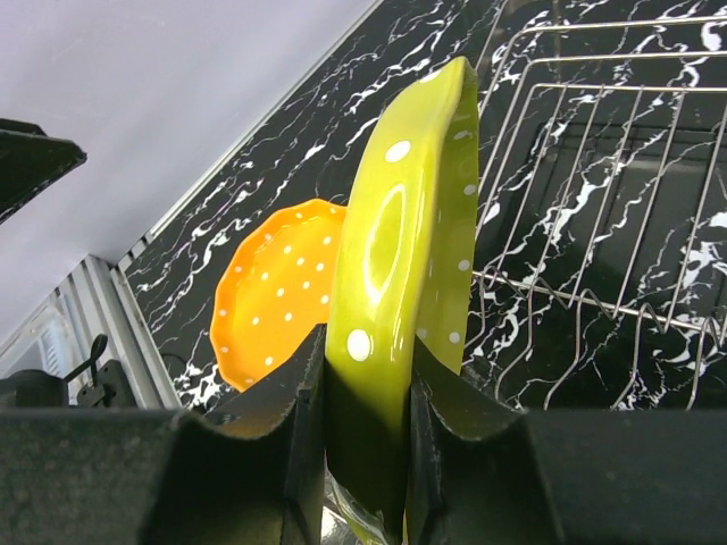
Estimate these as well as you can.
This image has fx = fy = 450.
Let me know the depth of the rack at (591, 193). Roughly 372 millimetres from the viewpoint.
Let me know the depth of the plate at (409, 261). Roughly 99 millimetres from the viewpoint.
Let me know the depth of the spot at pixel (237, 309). Roughly 453 millimetres from the viewpoint.
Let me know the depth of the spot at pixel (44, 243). Roughly 622 millimetres from the viewpoint.
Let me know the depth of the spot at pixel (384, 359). Roughly 99 millimetres from the viewpoint.
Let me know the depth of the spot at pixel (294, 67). Roughly 672 millimetres from the viewpoint.
